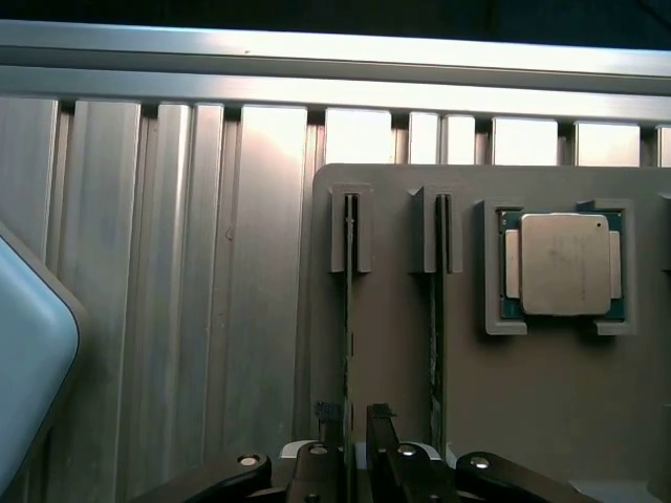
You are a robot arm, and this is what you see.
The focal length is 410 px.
How broad is the square silver processor chip? (in centimeters)
Answer:
3.8 cm
camera to the grey fixture plate located at 564,400 distance pls
(in centimeters)
Answer:
18.2 cm
Checking: how far is the square silver processor chip from my camera right now? (in centimeters)
Answer:
17.1 cm
